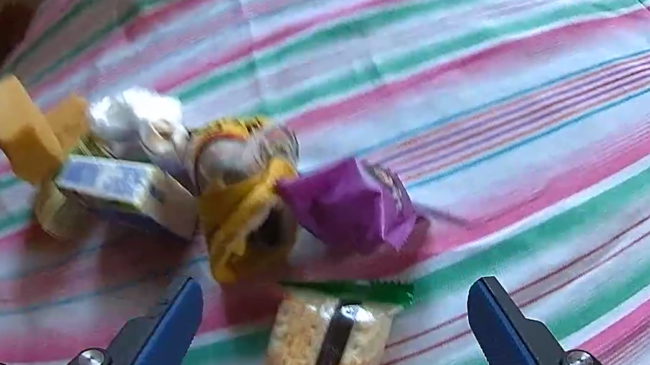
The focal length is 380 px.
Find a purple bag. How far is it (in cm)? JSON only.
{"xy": [352, 204], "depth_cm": 15.4}
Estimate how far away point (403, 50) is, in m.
0.241
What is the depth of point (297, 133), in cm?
22.6
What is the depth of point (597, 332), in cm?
13.6
